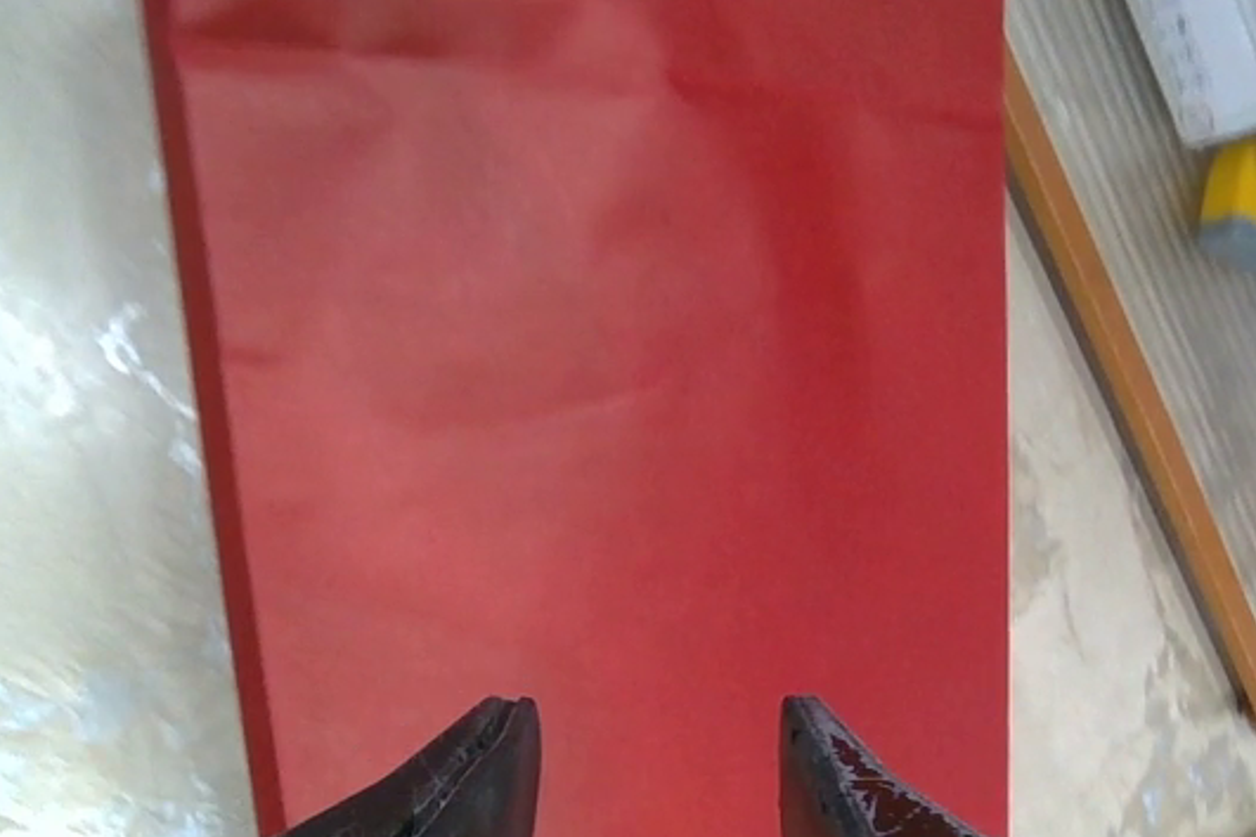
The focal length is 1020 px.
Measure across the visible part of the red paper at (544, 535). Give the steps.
Actual span ~ 23.5 cm
Edge pixels: (220, 538), (1003, 532)
Span in the image = sqrt((1003 - 220)**2 + (538 - 532)**2) = 783 px
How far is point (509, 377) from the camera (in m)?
0.250
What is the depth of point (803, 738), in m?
0.122
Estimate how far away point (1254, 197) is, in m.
0.460
